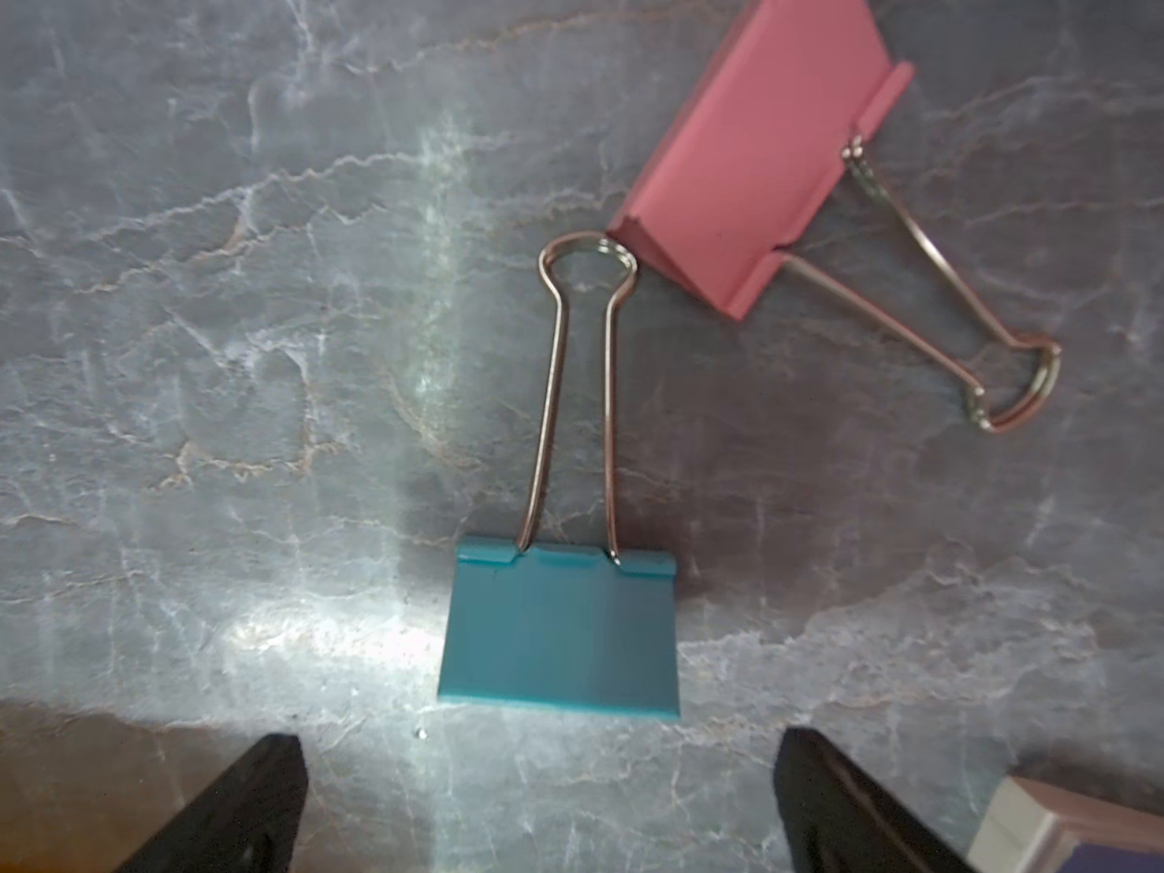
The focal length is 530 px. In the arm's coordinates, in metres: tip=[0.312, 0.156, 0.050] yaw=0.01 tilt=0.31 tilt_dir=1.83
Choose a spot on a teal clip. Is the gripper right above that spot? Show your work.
Teal clip: at (560, 615)
Going straight down, the gripper lands at: (542, 709)
Gap right in the image ~ 0.003 m
Gap up in the image ~ 0.016 m
Image right, in the arm's axes = (cos(yaw), sin(yaw)) = (cos(0.01), sin(0.01)) = (1.000, 0.010)
Image up, in the arm's axes = (-sin(yaw), cos(yaw)) = (-0.010, 1.000)
Move = gap right * image right + gap up * image up = 0.003 * (1.000, 0.010) + 0.016 * (-0.010, 1.000) = (0.003, 0.016) m
Target = tip + move = (0.312, 0.156) + (0.003, 0.016) = (0.315, 0.172) m
Distance to move = sqrt(0.003**2 + 0.016**2) = 0.016 m
Lined up (within 0.02 m)? 0.016 < 0.02, so yes
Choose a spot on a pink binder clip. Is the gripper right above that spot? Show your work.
Pink binder clip: at (802, 83)
Going straight down, the gripper lands at: (542, 709)
Gap right in the image ~ 0.044 m
Gap up in the image ~ 0.113 m
Image right, in the arm's axes = (cos(yaw), sin(yaw)) = (cos(0.01), sin(0.01)) = (1.000, 0.010)
Image up, in the arm's axes = (-sin(yaw), cos(yaw)) = (-0.010, 1.000)
Move = gap right * image right + gap up * image up = 0.044 * (1.000, 0.010) + 0.113 * (-0.010, 1.000) = (0.043, 0.113) m
Target = tip + move = (0.312, 0.156) + (0.043, 0.113) = (0.355, 0.269) m
Distance to move = sqrt(0.043**2 + 0.113**2) = 0.121 m
Lined up (within 0.02 m)? 0.121 >= 0.02, so no
